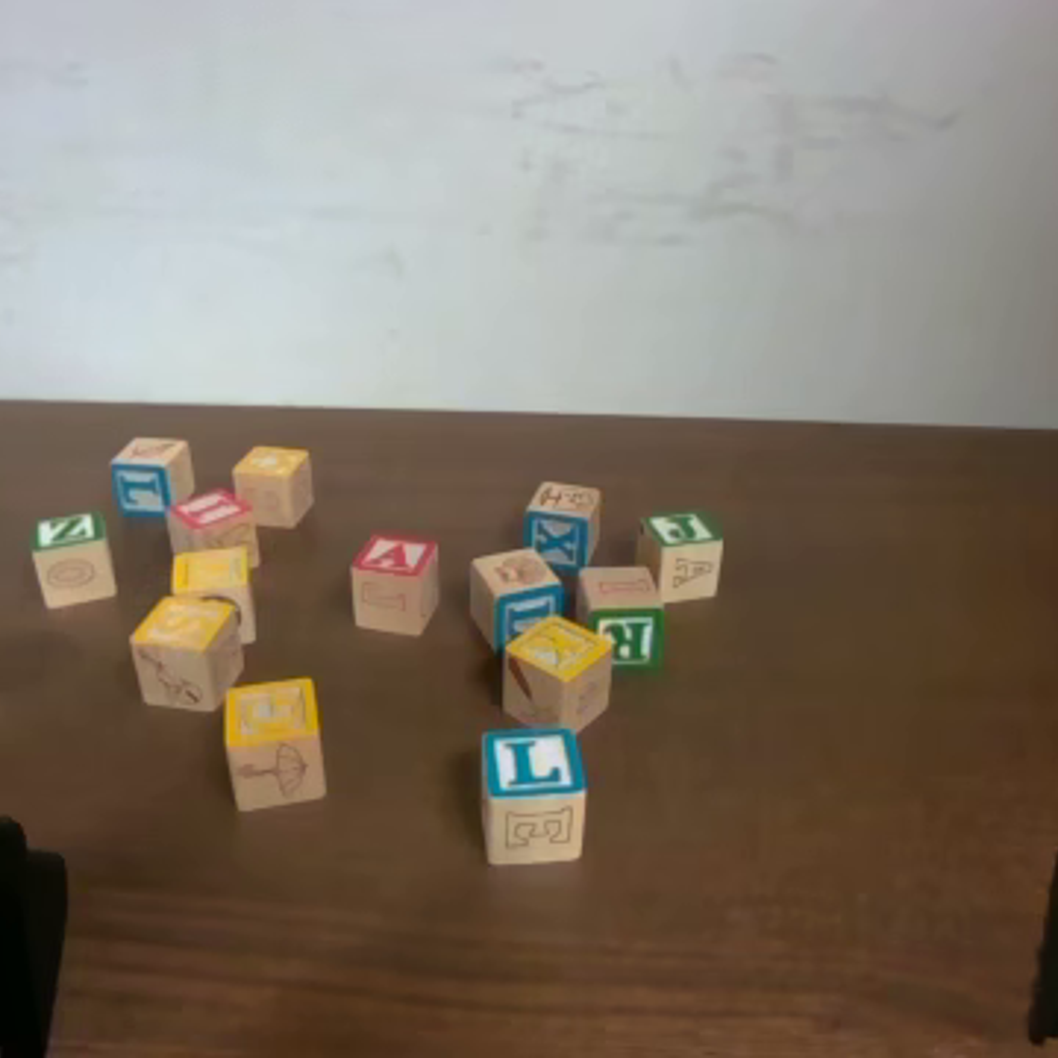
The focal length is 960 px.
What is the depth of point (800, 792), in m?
0.338
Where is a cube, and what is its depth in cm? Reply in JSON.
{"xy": [515, 583], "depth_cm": 40.0}
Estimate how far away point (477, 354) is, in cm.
63.1
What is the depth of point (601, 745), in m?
0.358
